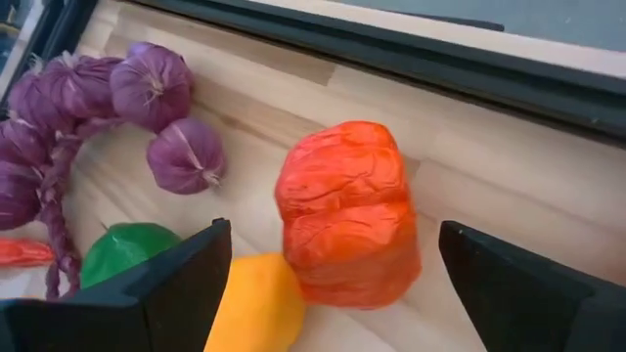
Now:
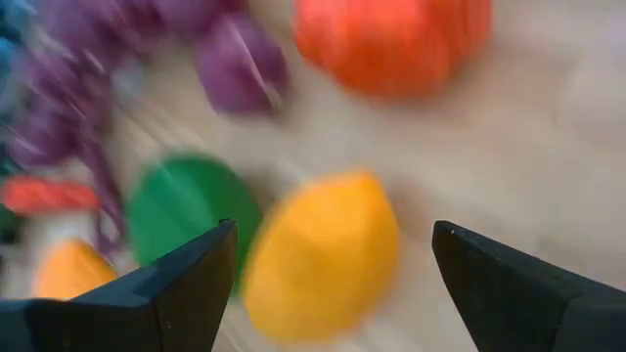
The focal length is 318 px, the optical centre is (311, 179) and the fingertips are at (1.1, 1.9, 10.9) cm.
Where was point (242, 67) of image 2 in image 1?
[183, 156]
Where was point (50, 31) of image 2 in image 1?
[19, 112]
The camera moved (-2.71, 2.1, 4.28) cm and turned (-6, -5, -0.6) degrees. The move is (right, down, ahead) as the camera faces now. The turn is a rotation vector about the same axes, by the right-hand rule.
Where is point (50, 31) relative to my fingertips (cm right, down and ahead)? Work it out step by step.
Same point in image 1: (19, 112)
Lens distortion: small
With the camera's turn undone = (19, 112) rotated by (6, 5, 0.6) degrees = (60, 80)
Parallax in y = 80 - 31 = 49 px
Pixels from centre = 80 - 179 = -99 px
Depth = (focal length · move down - pixels from centre · move ahead) / parallax = (318 · 2.1 - (-99) · 4.28) / 49 = (667.8 - (-423.72)) / 49 = 1091.52 / 49 = 22.3 cm
Right of the camera ≈ -18.5 cm
Down from the camera ≈ -10.4 cm
Offset = (right, down, depth) - fingertips = (-18.5, -10.4, 22.3) - (1.1, 1.9, 10.9) = (-19.6, -12.3, 11.4) cm
Between the fingers? no
